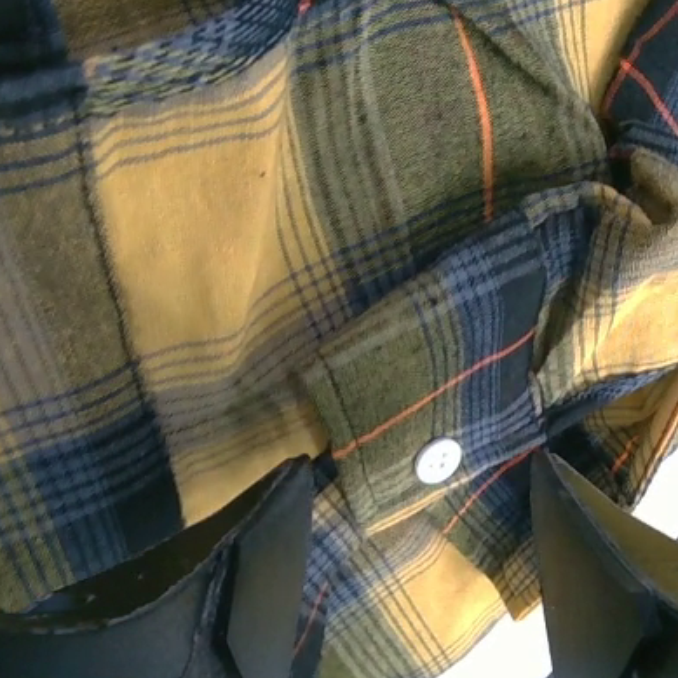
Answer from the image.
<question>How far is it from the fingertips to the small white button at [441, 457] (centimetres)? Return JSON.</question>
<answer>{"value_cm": 1.9}</answer>
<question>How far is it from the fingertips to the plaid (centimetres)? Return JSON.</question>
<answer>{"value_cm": 5.6}</answer>
